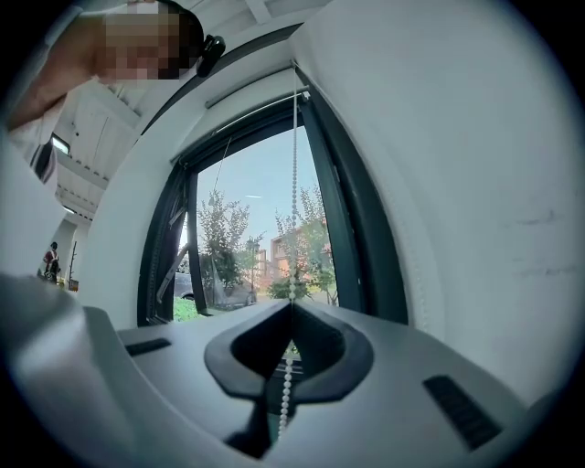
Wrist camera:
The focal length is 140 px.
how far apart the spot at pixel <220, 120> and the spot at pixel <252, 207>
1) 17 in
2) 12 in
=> 1
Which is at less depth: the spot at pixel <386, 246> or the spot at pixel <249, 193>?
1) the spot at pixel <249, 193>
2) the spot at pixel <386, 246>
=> 2
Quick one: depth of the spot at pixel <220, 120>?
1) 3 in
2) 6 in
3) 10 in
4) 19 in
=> 4
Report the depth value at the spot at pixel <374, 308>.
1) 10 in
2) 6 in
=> 2
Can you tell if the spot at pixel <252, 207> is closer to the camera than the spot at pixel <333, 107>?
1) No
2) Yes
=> 1
